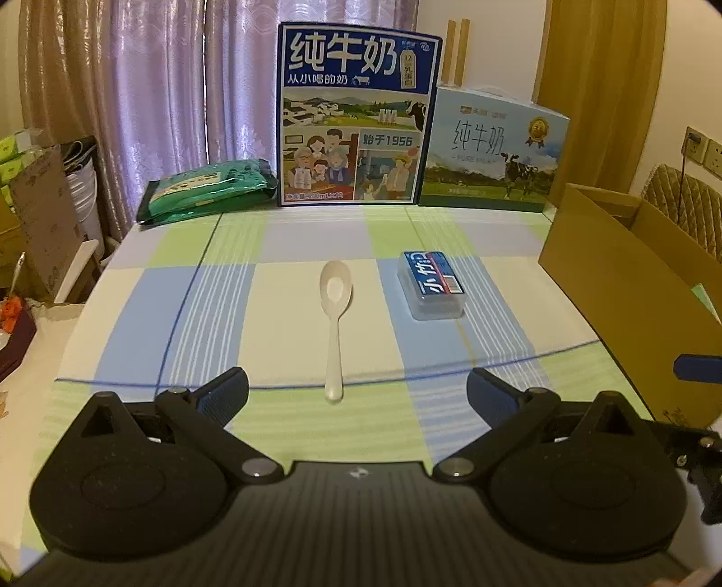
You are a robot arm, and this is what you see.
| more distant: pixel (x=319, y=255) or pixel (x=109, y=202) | Pixel (x=109, y=202). |
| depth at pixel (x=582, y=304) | 35.9 centimeters. |
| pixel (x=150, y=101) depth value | 102.2 centimeters. |
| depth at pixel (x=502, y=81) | 66.3 centimeters. |
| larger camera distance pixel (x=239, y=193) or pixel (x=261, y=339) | Pixel (x=239, y=193). |
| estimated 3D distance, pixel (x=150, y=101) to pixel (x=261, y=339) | 132.4 centimeters. |
